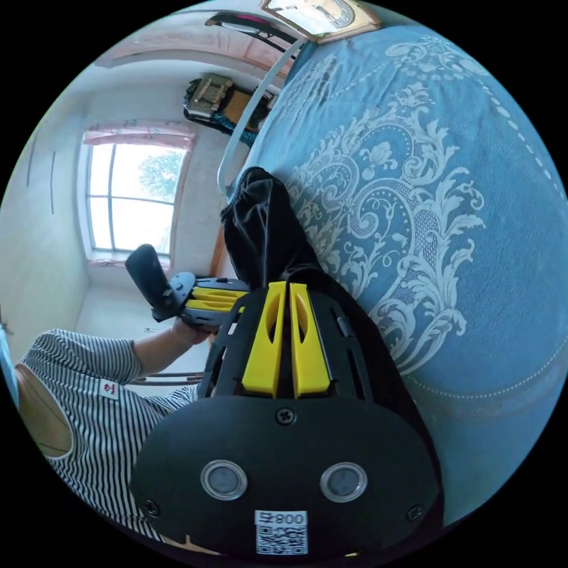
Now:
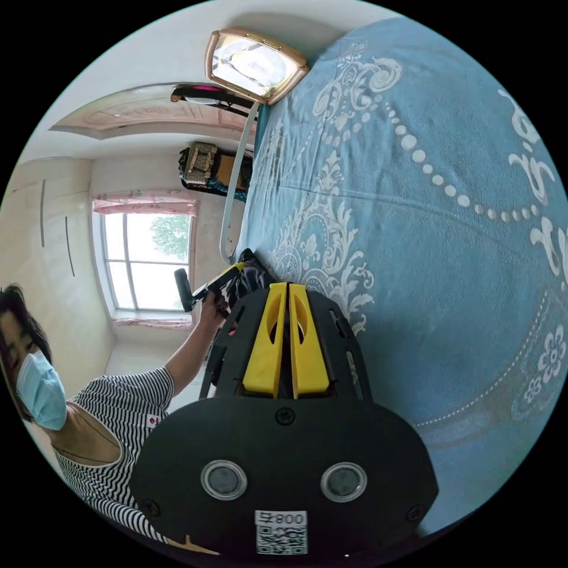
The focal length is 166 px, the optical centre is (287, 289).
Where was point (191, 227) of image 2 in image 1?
[184, 163]
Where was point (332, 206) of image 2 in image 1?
[419, 120]
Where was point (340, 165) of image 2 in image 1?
[429, 93]
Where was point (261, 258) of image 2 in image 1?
[280, 176]
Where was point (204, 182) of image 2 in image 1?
[209, 115]
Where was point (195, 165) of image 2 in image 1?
[203, 96]
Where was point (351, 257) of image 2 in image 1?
[452, 171]
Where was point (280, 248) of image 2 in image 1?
[319, 159]
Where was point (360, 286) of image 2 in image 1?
[465, 204]
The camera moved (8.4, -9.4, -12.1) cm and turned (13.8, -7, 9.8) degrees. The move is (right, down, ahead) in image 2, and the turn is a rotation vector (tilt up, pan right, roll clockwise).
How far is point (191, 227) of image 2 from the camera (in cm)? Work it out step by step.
In image 1: (184, 163)
Lens distortion: too large to triangulate
Depth: about 306.5 cm
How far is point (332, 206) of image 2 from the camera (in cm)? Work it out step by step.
In image 1: (419, 120)
Lens distortion: too large to triangulate
Depth: about 26.7 cm
